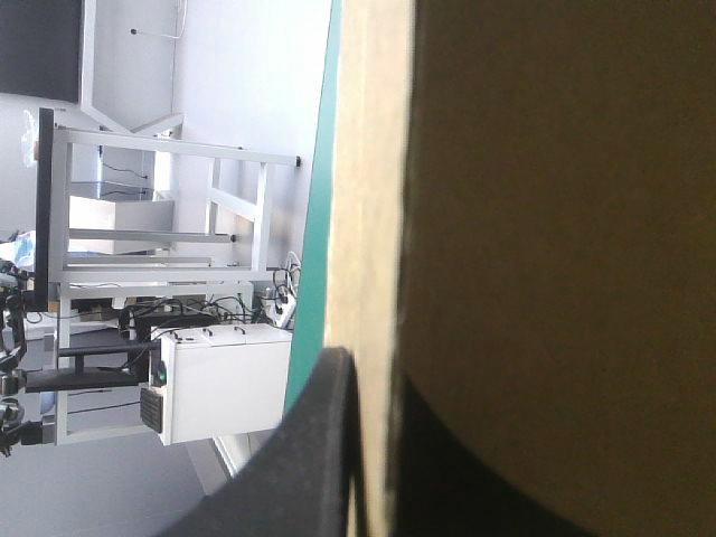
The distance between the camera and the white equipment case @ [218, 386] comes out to 2.33 m.
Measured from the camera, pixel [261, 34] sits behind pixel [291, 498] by 2.53 m.
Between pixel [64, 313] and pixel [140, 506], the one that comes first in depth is pixel [64, 313].
